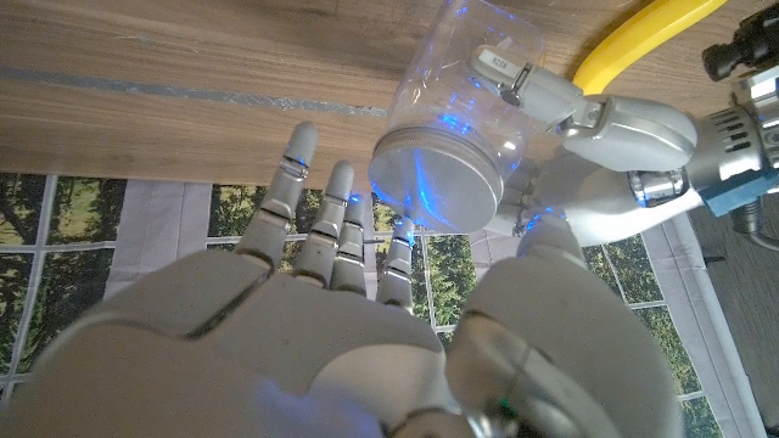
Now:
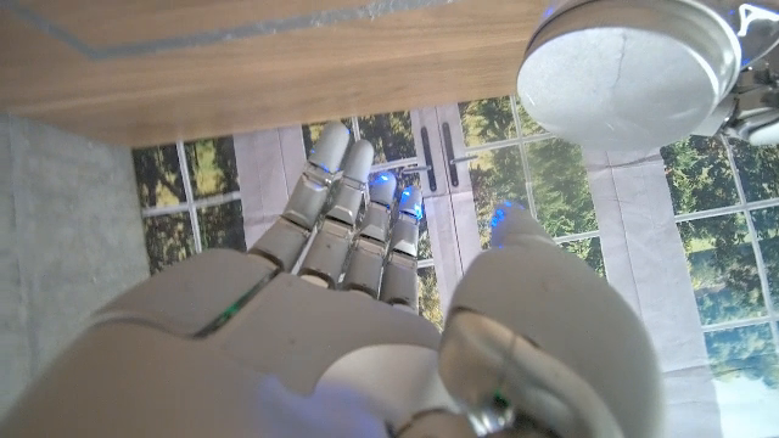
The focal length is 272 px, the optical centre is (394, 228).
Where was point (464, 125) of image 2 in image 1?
[375, 212]
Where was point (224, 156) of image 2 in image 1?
[108, 200]
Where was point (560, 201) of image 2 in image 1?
[453, 291]
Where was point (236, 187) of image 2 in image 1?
[112, 236]
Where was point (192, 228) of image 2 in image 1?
[31, 276]
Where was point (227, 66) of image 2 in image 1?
[128, 113]
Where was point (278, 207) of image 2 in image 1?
[160, 264]
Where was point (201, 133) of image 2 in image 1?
[86, 171]
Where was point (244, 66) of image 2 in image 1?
[148, 118]
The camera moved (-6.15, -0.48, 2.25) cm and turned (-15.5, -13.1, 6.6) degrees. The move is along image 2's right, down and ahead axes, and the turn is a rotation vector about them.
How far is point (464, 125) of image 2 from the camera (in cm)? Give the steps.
In image 1: (375, 212)
Lens distortion: small
With the camera's turn undone = (375, 212) rotated by (15.5, 13.1, -6.6) degrees = (432, 133)
Shift in x = 432 - 464 = -32 px
Pixels from centre = 432 - 394 = 38 px
Depth = (focal length · move right - pixels from centre · move ahead) / shift = (272 · (-6.15) - 38 · 2.25) / (-32) = (-1672.8 - 85.5) / (-32) = -1758.3 / (-32) = 54.9 cm
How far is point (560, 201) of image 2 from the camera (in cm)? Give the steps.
In image 1: (453, 291)
Lens distortion: small
With the camera's turn undone = (453, 291) rotated by (15.5, 13.1, -6.6) degrees = (524, 207)
Shift in x = 524 - 560 = -36 px
Pixels from centre = 524 - 394 = 130 px
Depth = (focal length · move right - pixels from centre · move ahead) / shift = (272 · (-6.15) - 130 · 2.25) / (-36) = (-1672.8 - 292.5) / (-36) = -1965.3 / (-36) = 54.6 cm
